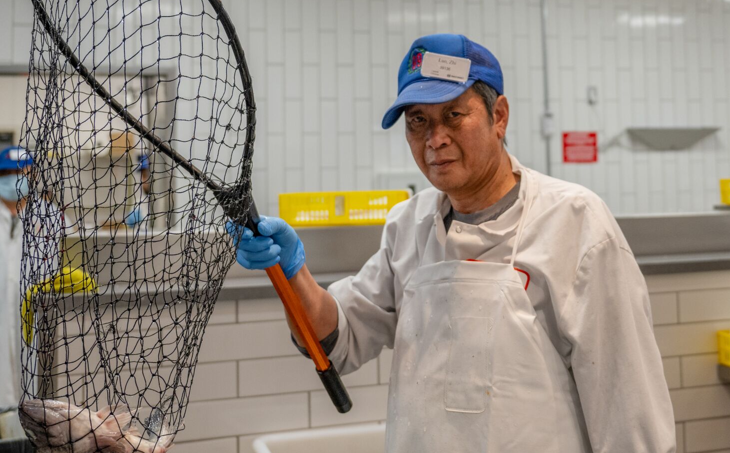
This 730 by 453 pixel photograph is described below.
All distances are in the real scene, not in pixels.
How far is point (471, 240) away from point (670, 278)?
4.24ft

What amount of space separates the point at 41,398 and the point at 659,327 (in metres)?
1.98

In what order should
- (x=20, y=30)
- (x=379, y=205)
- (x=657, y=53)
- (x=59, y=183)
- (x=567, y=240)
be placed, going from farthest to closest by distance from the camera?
1. (x=657, y=53)
2. (x=20, y=30)
3. (x=379, y=205)
4. (x=567, y=240)
5. (x=59, y=183)

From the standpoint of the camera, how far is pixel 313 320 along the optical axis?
4.95ft

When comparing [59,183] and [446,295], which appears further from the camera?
[446,295]

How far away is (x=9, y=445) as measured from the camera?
218 centimetres

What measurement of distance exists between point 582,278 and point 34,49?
3.40 feet

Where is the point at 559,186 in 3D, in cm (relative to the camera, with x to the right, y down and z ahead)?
(39, -8, 145)

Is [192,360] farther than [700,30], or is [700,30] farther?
[700,30]

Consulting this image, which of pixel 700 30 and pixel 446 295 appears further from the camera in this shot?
pixel 700 30

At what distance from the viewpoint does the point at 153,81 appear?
4.25 m

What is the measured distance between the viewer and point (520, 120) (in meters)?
4.88

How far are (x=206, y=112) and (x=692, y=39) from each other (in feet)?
11.9

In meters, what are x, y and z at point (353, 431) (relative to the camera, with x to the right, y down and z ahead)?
(-0.04, 0.60, 2.08)

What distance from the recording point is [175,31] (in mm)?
4101

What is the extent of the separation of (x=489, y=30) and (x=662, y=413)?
3.90 metres

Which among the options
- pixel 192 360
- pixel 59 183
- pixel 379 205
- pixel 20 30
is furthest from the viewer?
pixel 20 30

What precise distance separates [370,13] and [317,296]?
3478 millimetres

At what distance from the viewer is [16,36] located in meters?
4.05

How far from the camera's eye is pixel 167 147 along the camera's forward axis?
3.77ft

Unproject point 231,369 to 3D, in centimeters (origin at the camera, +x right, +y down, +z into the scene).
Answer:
(-39, 41, 204)

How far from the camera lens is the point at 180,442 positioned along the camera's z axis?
197cm

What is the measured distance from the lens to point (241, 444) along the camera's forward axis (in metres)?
2.04
